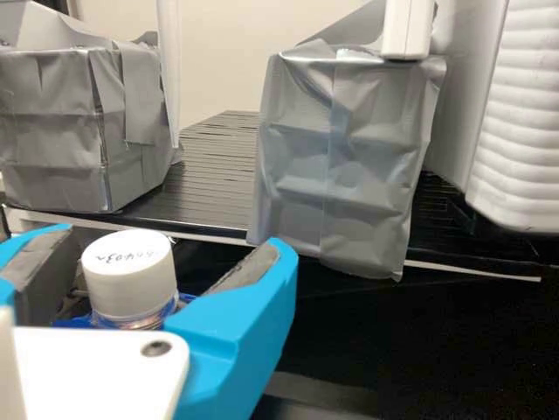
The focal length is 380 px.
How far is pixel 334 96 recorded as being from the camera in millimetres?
188

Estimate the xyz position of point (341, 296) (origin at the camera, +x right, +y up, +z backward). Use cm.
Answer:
(7.0, -9.6, -42.7)

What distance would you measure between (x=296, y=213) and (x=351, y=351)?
198mm

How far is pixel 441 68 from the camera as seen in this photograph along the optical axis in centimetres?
17.4

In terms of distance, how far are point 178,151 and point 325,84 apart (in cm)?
26.2

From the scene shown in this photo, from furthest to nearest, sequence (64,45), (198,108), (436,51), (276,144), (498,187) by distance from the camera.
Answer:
1. (198,108)
2. (64,45)
3. (436,51)
4. (276,144)
5. (498,187)

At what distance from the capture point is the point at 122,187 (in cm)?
28.7

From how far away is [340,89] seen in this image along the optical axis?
0.610 feet

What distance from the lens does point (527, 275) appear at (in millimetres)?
234

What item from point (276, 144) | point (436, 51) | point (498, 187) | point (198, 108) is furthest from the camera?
point (198, 108)

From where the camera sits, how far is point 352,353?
0.356 meters

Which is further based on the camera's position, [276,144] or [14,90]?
[14,90]

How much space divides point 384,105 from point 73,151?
0.207 m

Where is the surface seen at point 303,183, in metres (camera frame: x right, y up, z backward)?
(0.013, 0.015, -0.211)

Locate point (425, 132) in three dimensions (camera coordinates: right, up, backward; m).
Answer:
(0.071, 0.038, -0.186)

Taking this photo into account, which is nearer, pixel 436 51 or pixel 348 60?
pixel 348 60

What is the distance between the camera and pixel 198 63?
78.9 cm

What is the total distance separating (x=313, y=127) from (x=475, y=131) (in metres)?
0.083

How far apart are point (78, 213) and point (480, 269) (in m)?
0.280

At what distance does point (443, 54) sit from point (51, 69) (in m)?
0.247

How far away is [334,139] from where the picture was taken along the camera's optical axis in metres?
0.196

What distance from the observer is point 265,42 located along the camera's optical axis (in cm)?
74.8

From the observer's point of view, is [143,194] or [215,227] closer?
[215,227]
